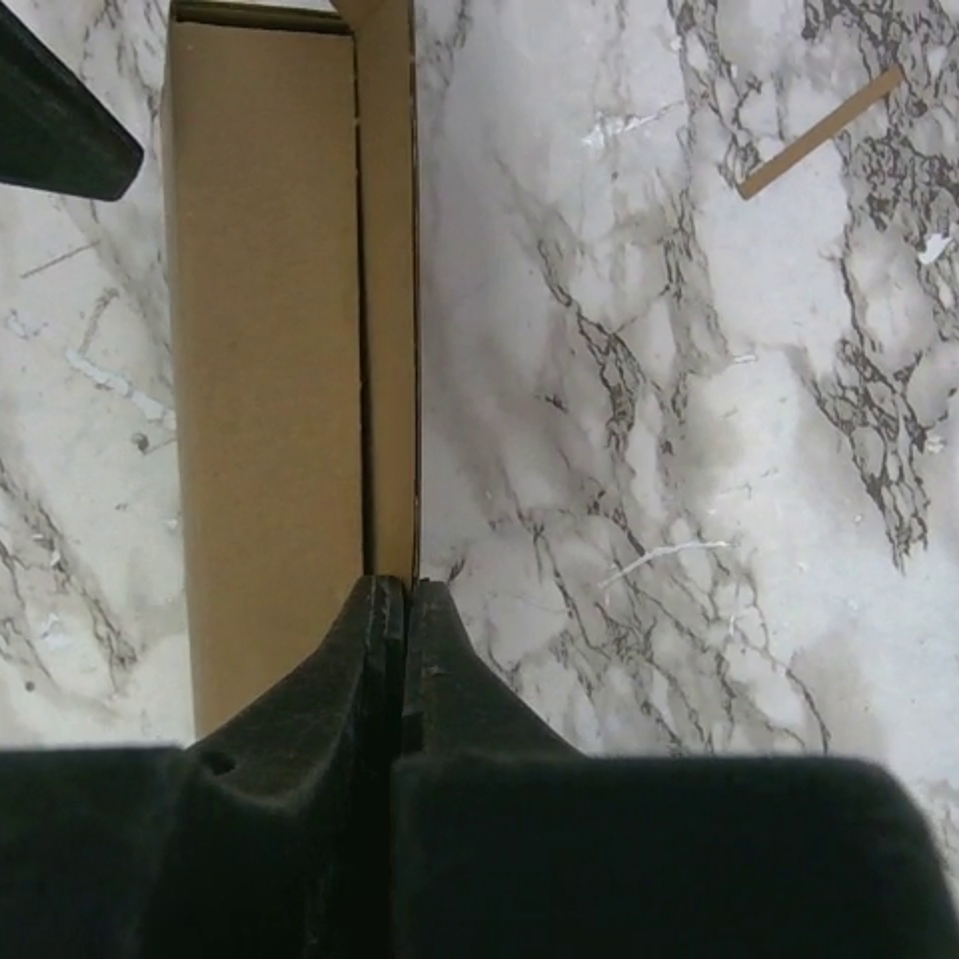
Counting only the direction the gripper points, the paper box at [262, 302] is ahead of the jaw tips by 1.5 in.
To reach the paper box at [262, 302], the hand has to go left.
